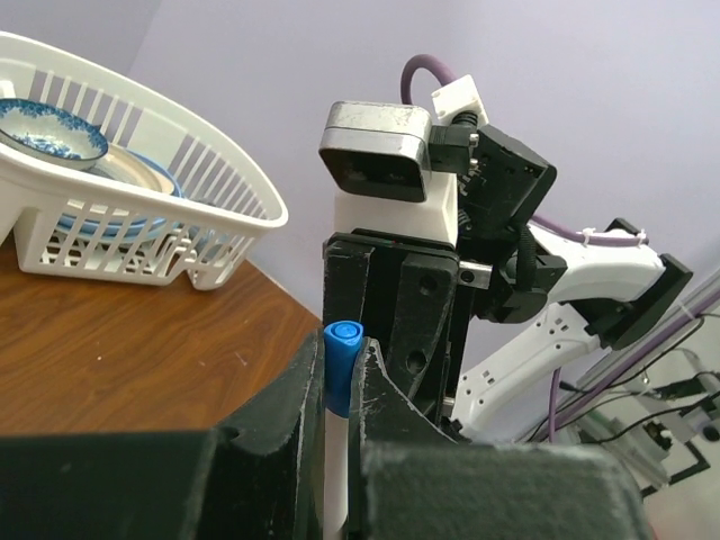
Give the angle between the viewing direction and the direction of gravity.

about 69 deg

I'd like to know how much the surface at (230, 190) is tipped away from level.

about 81 deg

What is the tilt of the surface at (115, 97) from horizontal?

about 86 deg

